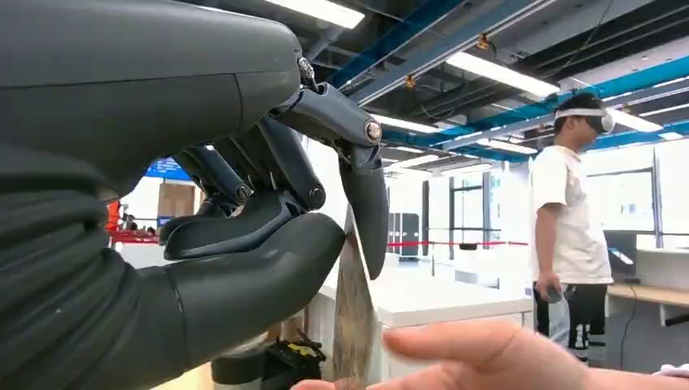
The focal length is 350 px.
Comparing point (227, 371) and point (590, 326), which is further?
point (590, 326)

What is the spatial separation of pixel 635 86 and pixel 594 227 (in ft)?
9.319

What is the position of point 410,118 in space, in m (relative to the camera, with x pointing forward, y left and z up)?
(4.753, -0.837, 1.075)

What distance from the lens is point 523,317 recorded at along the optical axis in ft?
1.333

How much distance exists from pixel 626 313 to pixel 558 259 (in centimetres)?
103.9

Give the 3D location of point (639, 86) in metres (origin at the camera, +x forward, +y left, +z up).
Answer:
(3.349, -2.823, 1.075)

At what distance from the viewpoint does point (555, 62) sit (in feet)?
10.676

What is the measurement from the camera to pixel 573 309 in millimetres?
1481

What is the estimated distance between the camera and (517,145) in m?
4.921

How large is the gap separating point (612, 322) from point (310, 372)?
7.342ft

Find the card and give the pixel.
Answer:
(354, 309)

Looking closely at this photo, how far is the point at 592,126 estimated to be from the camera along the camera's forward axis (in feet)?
5.398

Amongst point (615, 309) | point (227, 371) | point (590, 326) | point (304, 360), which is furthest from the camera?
point (615, 309)

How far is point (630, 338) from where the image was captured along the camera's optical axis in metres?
2.030

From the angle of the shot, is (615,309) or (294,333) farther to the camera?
(615,309)

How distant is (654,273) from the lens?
2194 mm

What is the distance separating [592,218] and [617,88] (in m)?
2.886

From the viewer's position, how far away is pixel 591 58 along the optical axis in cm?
313.6
